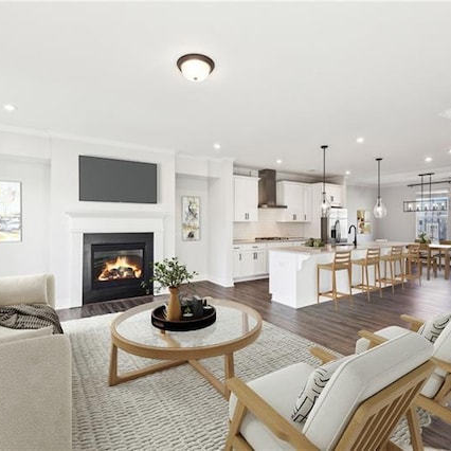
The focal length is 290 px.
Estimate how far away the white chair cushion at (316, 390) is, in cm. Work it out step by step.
Opposite edges: (344, 356), (295, 422)
Physical size ≈ 35.1 cm
Size in pixels = √((344 - 295)² + (422 - 356)²) = 82 px
Depth = focal length · physical size / size in pixels = 290 · 35.1 / 82 = 124.1 cm
